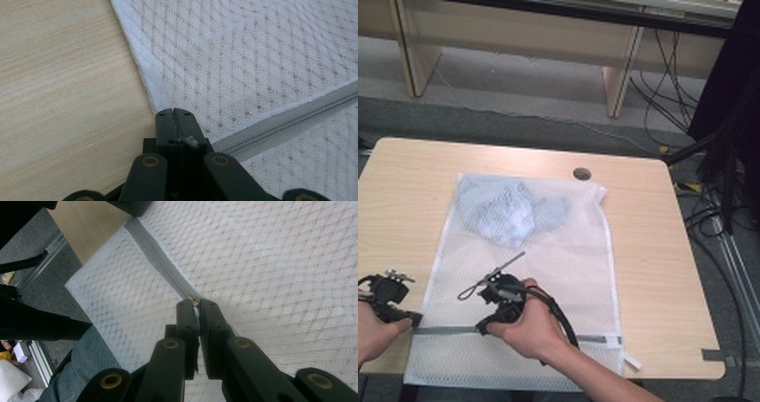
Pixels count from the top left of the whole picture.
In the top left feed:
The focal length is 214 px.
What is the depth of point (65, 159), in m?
0.106
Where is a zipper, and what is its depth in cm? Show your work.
Location: (287, 124)
Edge pixels: (287, 110), (299, 134)
Size in the image = √((299 - 287)² + (134 - 110)²) = 27 px
True size ≈ 1.7 cm
Distance from the camera = focal length · true size / size in the image = 214 · 1.7 / 27 = 13.5 cm
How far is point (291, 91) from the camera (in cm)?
13.5
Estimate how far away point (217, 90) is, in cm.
12.5
